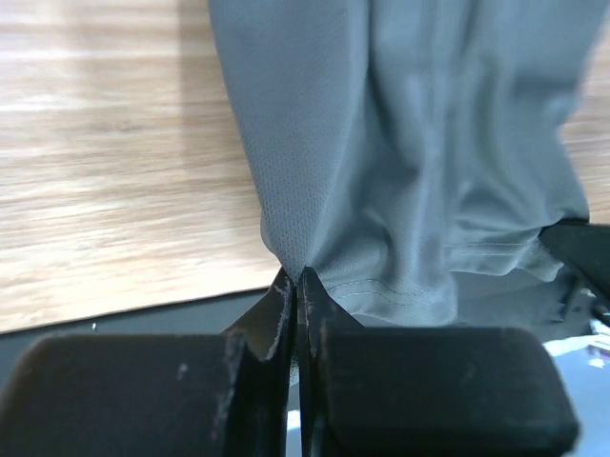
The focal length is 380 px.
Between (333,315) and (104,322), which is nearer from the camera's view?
(333,315)

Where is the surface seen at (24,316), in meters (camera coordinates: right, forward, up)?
(-0.134, 0.175, -0.041)

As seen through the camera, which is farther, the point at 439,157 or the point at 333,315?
the point at 439,157

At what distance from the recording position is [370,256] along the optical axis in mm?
196

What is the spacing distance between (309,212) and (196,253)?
65 millimetres

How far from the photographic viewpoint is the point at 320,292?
0.115 metres

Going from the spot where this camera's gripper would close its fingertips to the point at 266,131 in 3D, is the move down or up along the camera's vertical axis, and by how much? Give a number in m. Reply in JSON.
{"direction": "up", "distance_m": 0.059}

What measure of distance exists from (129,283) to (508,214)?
0.205 meters

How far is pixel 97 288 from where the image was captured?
18.0 centimetres

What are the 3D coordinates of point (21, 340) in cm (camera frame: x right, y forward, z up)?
(-13.9, 18.0, -5.4)

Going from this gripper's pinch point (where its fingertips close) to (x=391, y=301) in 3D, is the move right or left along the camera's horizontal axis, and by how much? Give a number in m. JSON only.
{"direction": "right", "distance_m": 0.051}

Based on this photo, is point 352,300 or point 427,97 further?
point 352,300

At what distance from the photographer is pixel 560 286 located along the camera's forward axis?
0.947ft

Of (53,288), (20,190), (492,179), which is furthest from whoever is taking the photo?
(492,179)

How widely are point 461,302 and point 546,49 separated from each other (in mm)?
161

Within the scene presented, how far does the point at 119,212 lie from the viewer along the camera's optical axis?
16.6 centimetres

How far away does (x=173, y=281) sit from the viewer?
0.625 feet

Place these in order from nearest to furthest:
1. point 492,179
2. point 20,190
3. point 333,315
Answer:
point 333,315
point 20,190
point 492,179

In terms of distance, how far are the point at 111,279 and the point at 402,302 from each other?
15.2cm

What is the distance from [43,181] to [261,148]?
9.0 centimetres

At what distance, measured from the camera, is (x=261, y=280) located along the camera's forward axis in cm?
20.6

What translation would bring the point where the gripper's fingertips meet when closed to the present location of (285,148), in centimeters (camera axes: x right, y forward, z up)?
(-0.5, 0.7, 5.3)

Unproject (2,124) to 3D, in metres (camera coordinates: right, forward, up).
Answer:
(-0.113, 0.138, 0.040)

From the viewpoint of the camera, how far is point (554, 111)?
202 mm

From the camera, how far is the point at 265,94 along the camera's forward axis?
0.494 ft

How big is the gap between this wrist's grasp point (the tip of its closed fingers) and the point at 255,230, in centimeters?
5.1

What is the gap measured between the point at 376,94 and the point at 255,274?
0.361ft
